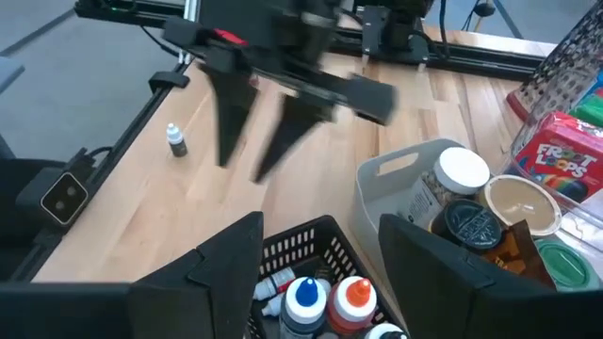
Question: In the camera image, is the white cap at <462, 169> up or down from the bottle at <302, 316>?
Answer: Up.

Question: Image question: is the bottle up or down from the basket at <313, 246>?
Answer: Down.

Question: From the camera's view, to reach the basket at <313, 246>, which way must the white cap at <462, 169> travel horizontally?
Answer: Left.

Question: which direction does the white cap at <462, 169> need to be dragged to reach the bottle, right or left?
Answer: Left.

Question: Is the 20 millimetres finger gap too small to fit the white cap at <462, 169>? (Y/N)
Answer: Y.

